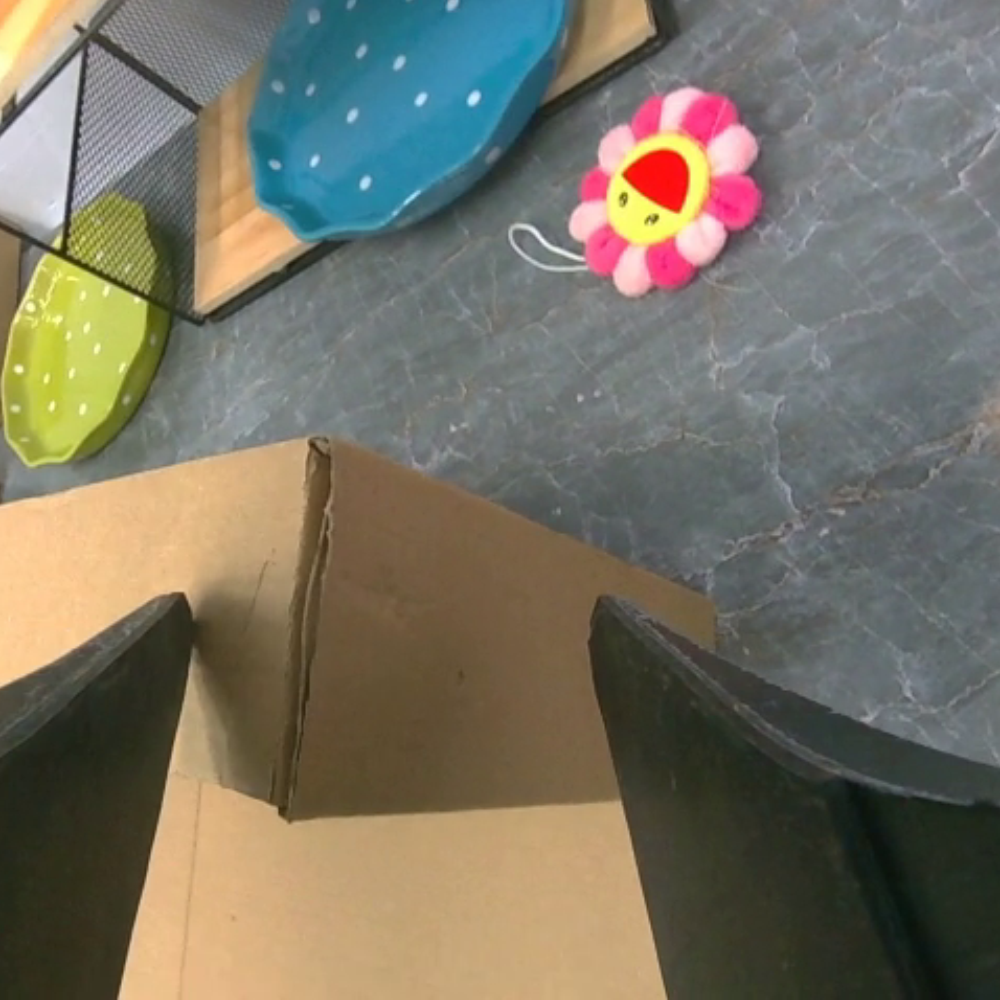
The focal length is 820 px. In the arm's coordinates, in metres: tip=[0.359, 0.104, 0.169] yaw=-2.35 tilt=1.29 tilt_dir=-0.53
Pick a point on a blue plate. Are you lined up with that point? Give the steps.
Blue plate: at (394, 99)
Where the gripper would land if it went straight down: (391, 614)
Offset right in the picture ≈ -0.099 m
Offset up in the picture ≈ 0.278 m
Picture right, in the arm's axes = (cos(yaw), sin(yaw)) = (cos(-2.35), sin(-2.35)) = (-0.703, -0.711)
Picture up, in the arm's axes = (-sin(yaw), cos(yaw)) = (0.711, -0.703)
Move = offset right × picture right + offset up × picture up = -0.099 × (-0.703, -0.711) + 0.278 × (0.711, -0.703) = (0.267, -0.125) m
New position = tip + move = (0.359, 0.104) + (0.267, -0.125) = (0.626, -0.021) m
Distance to move = √(0.267² + (-0.125)²) = 0.295 m
Lined up (within 0.02 m)? 0.295 ≥ 0.02, so no
